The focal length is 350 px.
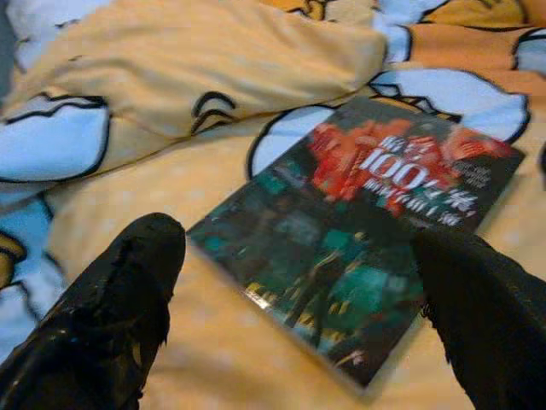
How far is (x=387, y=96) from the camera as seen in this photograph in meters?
0.280

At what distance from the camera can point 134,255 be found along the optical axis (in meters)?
0.074

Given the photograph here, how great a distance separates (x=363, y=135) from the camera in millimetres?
242

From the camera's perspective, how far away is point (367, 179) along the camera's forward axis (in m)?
0.216

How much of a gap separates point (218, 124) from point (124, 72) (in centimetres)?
7.9

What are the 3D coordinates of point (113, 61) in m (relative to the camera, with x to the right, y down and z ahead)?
(-0.121, -0.106, 0.260)

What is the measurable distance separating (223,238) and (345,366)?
0.304ft

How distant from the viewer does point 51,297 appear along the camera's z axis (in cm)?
24.1

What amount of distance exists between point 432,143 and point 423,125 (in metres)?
0.021

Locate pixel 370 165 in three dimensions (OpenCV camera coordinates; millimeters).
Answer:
(63, -23, 224)

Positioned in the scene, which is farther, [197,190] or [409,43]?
[409,43]

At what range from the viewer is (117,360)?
63 mm

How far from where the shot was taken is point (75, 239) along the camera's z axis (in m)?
0.221

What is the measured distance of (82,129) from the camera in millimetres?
246

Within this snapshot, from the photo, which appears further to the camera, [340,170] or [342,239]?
[340,170]

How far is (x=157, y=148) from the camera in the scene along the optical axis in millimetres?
255

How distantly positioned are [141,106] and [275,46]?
120mm

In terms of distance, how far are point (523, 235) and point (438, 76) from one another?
167 mm

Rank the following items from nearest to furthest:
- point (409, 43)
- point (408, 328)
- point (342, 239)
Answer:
point (408, 328) → point (342, 239) → point (409, 43)

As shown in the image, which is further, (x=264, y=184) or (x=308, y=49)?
(x=308, y=49)

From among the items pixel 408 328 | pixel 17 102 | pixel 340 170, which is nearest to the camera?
pixel 408 328

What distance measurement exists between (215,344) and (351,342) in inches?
2.49

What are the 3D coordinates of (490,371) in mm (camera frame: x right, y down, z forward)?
(43, 34, 69)
